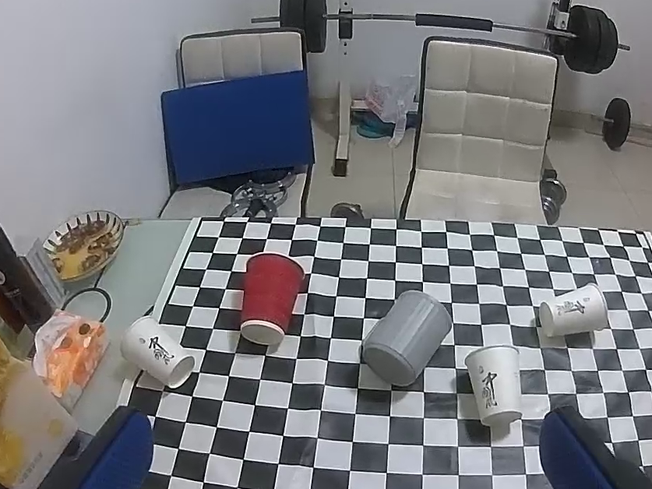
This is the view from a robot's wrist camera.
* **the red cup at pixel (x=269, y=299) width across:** 3.0 inches.
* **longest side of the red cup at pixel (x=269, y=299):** 5.1 inches.
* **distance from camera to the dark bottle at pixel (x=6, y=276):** 21.8 inches.
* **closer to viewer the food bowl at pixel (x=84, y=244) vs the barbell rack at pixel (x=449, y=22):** The food bowl.
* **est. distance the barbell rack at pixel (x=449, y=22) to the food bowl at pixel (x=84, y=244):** 67.3 inches.
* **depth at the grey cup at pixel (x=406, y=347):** 22.8 inches.
